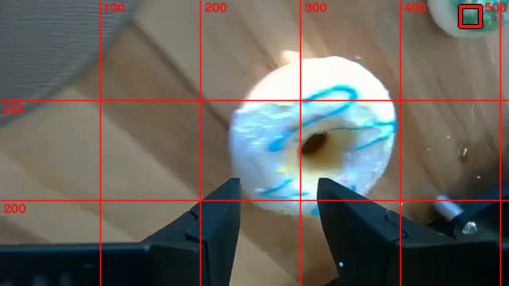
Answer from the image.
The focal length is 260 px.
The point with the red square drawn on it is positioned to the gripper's right.
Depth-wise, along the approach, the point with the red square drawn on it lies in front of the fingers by 3.2 centimetres.
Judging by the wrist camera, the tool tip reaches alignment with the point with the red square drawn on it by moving up.
